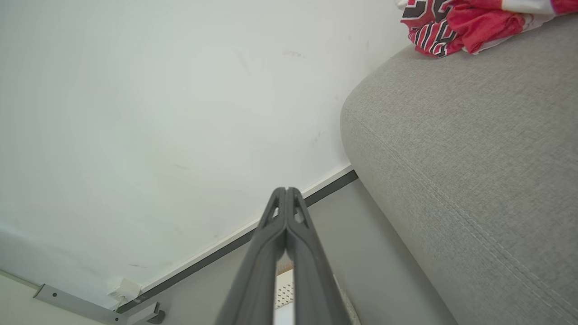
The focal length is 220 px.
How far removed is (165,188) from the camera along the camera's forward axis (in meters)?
0.67

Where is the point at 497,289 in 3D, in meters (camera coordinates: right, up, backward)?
(0.160, -0.084, -0.158)

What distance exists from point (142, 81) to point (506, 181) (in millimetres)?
655

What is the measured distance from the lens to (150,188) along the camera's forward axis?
662mm

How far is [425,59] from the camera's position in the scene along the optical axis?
31.6 centimetres

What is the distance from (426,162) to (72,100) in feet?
2.42

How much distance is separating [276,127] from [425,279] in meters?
0.50

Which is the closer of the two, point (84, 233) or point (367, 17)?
point (367, 17)

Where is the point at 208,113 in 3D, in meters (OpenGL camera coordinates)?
(-0.205, 0.172, -0.560)

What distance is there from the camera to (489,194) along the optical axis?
17.3 centimetres

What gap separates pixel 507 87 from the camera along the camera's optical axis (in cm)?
20.1

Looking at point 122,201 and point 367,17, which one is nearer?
point 367,17

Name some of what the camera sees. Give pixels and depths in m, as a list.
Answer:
- seat (465, 149): 0.204 m

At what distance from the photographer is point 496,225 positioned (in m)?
0.16

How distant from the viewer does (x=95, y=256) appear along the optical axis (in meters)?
0.79

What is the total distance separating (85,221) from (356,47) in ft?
3.17

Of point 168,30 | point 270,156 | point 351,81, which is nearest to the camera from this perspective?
point 168,30

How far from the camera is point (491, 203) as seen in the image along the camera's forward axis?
0.17 meters
